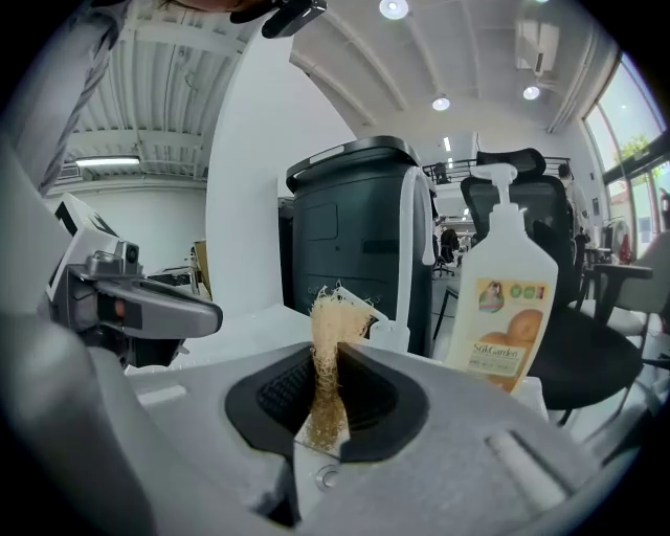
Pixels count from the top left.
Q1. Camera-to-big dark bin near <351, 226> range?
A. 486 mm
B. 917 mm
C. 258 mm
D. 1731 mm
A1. A

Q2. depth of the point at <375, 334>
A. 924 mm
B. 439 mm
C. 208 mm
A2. C

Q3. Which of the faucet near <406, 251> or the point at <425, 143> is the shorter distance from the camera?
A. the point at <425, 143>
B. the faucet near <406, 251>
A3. B

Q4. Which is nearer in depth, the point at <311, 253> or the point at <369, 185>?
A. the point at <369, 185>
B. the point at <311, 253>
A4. A

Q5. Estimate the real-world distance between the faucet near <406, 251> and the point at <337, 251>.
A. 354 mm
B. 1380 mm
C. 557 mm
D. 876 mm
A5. A

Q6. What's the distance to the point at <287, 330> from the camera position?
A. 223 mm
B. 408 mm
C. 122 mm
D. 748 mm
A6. B

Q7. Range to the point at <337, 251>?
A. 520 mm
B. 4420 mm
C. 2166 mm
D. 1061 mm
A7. A

